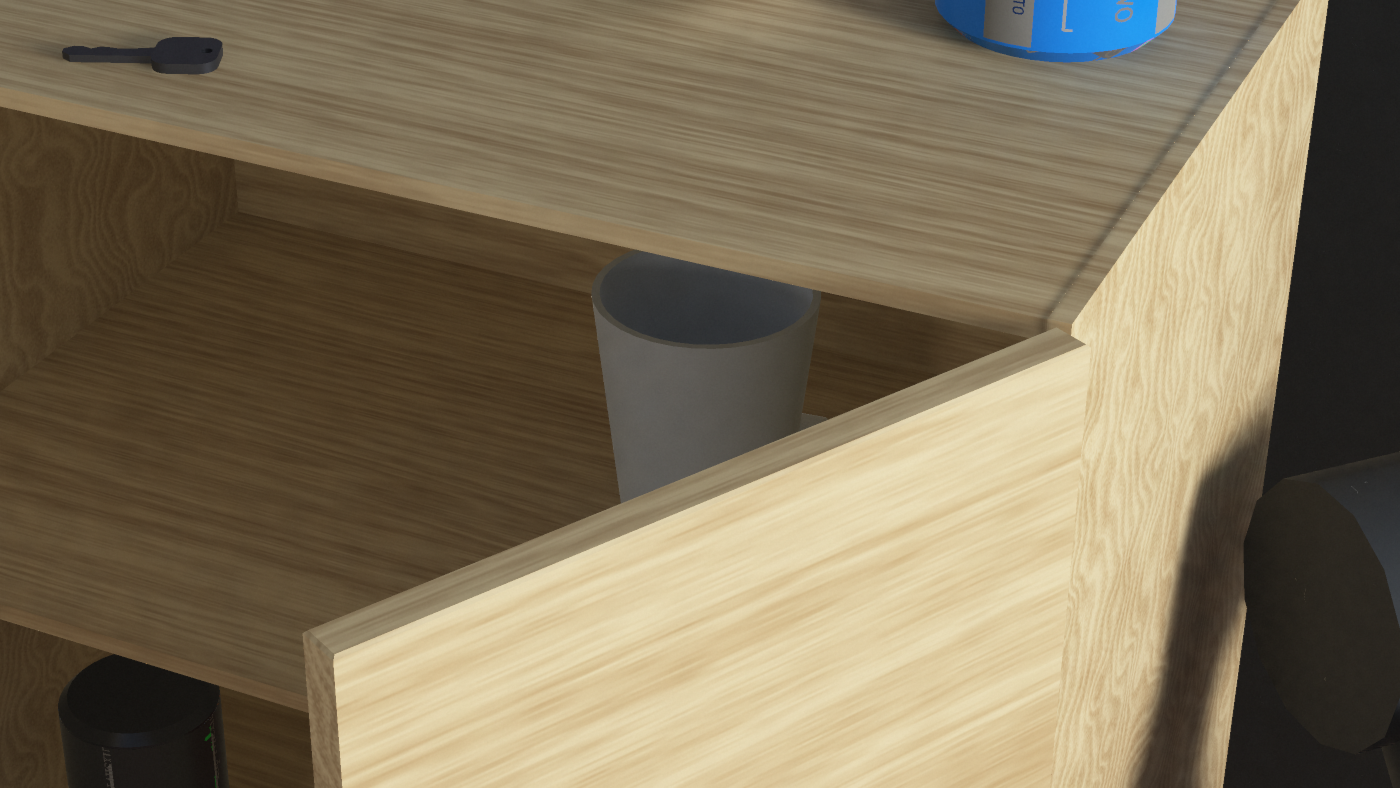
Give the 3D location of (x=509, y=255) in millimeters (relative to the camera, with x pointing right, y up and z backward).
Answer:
(-86, 63, -1261)

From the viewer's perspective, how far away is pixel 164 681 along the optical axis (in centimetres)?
116.0

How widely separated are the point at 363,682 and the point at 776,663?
0.14 metres

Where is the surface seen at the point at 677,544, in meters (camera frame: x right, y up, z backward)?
(-0.006, -0.038, -0.708)

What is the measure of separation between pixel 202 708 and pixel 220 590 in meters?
0.11

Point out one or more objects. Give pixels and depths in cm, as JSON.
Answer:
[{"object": "key", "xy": [159, 56], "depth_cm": 93.3}]

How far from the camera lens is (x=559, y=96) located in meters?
0.92

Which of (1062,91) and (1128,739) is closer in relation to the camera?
(1062,91)

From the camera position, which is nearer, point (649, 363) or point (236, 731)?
point (649, 363)

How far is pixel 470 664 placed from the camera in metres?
0.68

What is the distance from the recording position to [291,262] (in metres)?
1.27

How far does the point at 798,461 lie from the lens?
2.381ft

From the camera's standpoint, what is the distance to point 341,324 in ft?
4.02

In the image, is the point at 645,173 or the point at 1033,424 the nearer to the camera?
the point at 1033,424

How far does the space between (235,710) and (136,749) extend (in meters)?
0.21

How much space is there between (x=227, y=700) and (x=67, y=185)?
0.953 feet

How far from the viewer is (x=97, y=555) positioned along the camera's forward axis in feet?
3.51

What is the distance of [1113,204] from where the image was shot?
0.85 meters
